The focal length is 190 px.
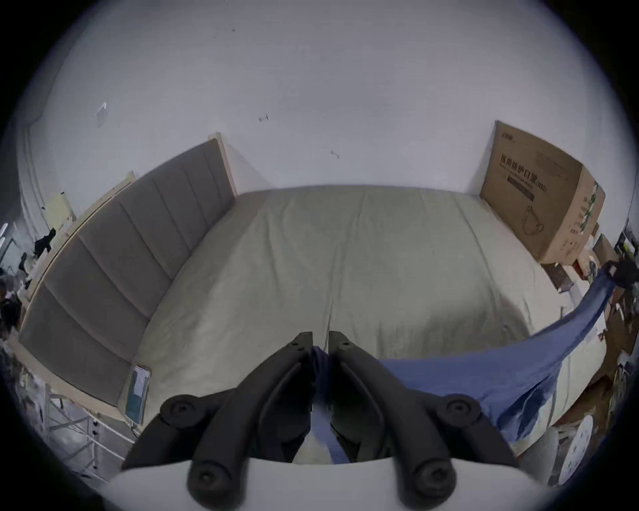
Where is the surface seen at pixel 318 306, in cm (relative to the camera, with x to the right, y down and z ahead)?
(-0.4, 11.8, 43.8)

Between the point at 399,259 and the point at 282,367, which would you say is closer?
the point at 282,367

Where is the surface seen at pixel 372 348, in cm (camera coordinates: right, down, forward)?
(10.8, 19.0, 35.1)

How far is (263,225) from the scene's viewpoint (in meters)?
0.717

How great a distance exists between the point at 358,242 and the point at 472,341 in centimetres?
43.7

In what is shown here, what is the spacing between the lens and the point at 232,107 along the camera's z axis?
2.201 feet

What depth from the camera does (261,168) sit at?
0.910 meters

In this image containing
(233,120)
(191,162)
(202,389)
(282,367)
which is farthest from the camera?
(233,120)

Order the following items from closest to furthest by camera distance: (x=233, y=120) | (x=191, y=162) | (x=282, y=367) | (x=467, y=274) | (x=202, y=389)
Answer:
1. (x=282, y=367)
2. (x=202, y=389)
3. (x=467, y=274)
4. (x=191, y=162)
5. (x=233, y=120)

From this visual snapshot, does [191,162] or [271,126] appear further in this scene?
[271,126]

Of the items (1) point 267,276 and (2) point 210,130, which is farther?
(2) point 210,130

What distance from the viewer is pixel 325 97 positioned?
2.142 ft

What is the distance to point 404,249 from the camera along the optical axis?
556 millimetres

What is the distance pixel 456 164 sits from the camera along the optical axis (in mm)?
781

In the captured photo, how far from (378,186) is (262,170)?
62.3 cm

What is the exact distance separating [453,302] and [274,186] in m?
0.977

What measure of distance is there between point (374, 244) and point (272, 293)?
342 millimetres

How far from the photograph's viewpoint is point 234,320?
1.374 ft

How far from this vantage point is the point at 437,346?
1.083 feet

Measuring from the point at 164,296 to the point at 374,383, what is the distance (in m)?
0.691

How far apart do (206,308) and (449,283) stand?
676mm

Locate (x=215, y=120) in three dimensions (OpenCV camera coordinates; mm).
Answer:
(-533, -695, 711)

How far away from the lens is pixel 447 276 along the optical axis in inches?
18.22
